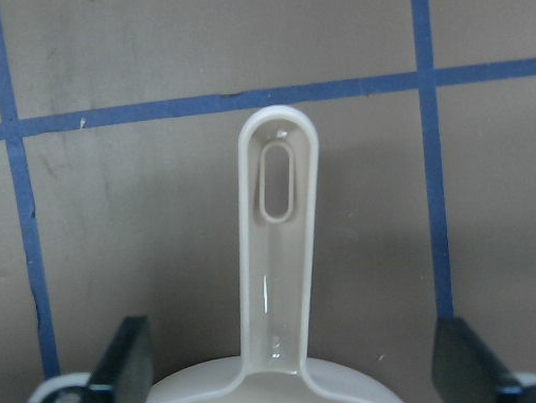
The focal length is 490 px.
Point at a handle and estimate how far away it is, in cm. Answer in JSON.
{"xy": [264, 264], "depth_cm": 28.2}
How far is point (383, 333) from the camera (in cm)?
28.3
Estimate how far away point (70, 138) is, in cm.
28.1
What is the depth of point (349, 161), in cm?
27.8
